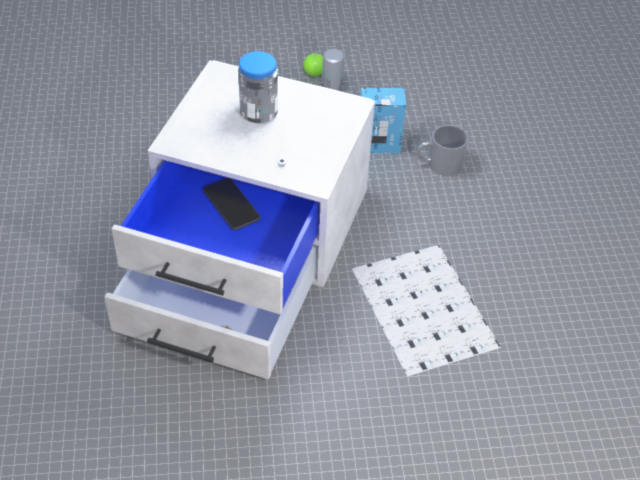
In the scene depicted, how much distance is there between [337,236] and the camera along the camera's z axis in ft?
6.866

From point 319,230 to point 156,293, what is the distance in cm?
37.5

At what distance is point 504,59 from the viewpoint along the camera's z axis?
263.9cm

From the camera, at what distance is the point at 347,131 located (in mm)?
2022

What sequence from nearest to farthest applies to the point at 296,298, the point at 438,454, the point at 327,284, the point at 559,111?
the point at 438,454 < the point at 296,298 < the point at 327,284 < the point at 559,111

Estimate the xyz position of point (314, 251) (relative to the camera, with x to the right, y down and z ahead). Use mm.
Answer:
(-11, 24, 2019)

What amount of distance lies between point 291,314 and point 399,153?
0.602 m

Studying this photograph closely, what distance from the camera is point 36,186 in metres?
2.268

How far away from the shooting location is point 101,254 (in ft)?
7.006

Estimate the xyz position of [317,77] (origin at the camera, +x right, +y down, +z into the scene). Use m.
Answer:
(-0.007, -0.427, 2.564)

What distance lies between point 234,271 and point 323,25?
1.131m

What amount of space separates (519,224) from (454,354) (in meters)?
0.408

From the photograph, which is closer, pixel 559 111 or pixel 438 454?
pixel 438 454

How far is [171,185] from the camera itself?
205.7 cm

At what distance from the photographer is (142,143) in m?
2.376

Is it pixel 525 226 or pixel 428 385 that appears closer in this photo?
pixel 428 385

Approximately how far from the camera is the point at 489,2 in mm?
2814
